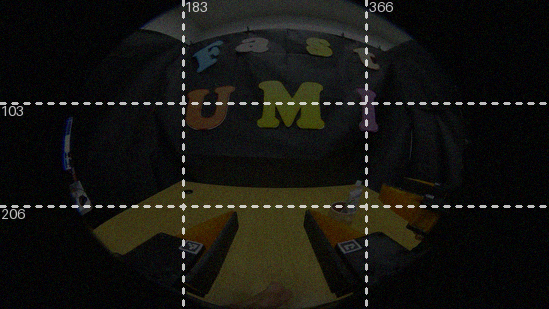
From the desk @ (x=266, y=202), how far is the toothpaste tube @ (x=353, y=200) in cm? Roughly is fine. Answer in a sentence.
The distance of the desk @ (x=266, y=202) from the toothpaste tube @ (x=353, y=200) is about 35 centimeters.

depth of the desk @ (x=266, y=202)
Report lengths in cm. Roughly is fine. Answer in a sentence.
Relative to the camera, the desk @ (x=266, y=202) sits at a depth of 52 centimeters.

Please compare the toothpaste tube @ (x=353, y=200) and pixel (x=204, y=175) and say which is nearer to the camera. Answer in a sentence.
The nearer to the camera, of the toothpaste tube @ (x=353, y=200) and pixel (x=204, y=175), is the toothpaste tube @ (x=353, y=200).

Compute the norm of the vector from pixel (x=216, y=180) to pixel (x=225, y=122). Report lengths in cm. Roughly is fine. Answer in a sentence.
A straight line from pixel (x=216, y=180) to pixel (x=225, y=122) would be 32 centimeters long.

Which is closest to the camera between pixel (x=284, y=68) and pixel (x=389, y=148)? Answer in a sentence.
For pixel (x=284, y=68) versus pixel (x=389, y=148), closer to the camera is pixel (x=284, y=68).

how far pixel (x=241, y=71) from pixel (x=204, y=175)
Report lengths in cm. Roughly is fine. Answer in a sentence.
The actual distance between pixel (x=241, y=71) and pixel (x=204, y=175) is close to 62 centimeters.

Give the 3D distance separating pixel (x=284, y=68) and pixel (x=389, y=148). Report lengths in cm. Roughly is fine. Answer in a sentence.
The estimated distance from pixel (x=389, y=148) to pixel (x=284, y=68) is 81 centimeters.

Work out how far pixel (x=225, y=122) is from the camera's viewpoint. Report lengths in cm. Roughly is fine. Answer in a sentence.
Relative to the camera, pixel (x=225, y=122) sits at a depth of 59 centimeters.

